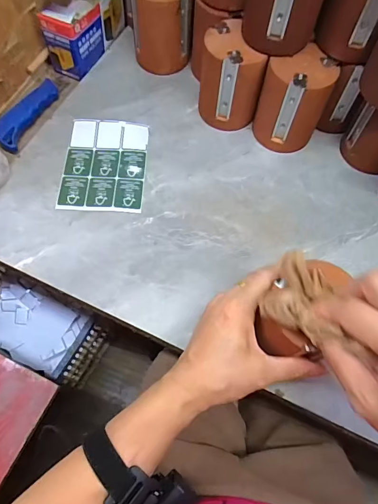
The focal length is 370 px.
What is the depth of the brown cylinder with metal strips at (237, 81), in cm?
47.0
